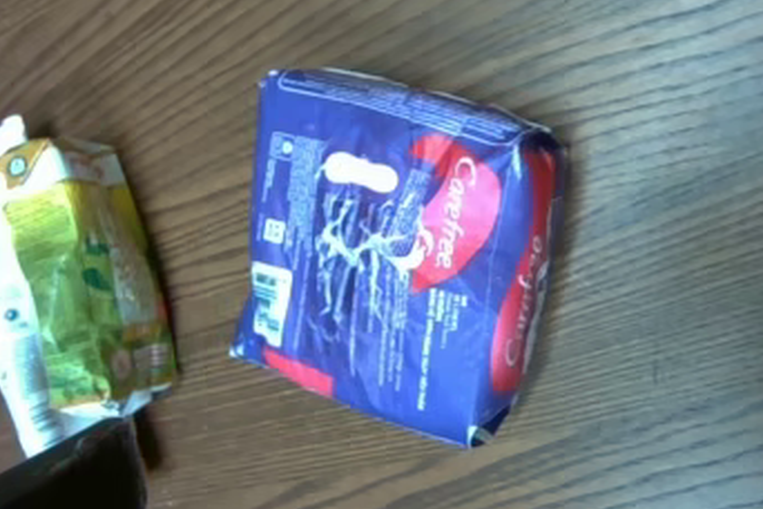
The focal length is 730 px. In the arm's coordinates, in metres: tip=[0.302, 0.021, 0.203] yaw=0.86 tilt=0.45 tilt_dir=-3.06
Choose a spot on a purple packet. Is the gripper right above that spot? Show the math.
Purple packet: at (407, 188)
Spot straight below the gripper: (659, 224)
Offset right in the image ≈ -0.085 m
Offset up in the image ≈ 0.016 m
Image right, in the arm's axes = (cos(yaw), sin(yaw)) = (cos(0.86), sin(0.86)) = (0.652, 0.758)
Image up, in the arm's axes = (-sin(yaw), cos(yaw)) = (-0.758, 0.652)
Move = offset right × image right + offset up × image up = -0.085 × (0.652, 0.758) + 0.016 × (-0.758, 0.652) = (-0.068, -0.054) m
Goal = tip + move = (0.302, 0.021) + (-0.068, -0.054) = (0.234, -0.033) m
Distance to move = √((-0.068)² + (-0.054)²) = 0.087 m
Lined up (within 0.02 m)? 0.087 ≥ 0.02, so no
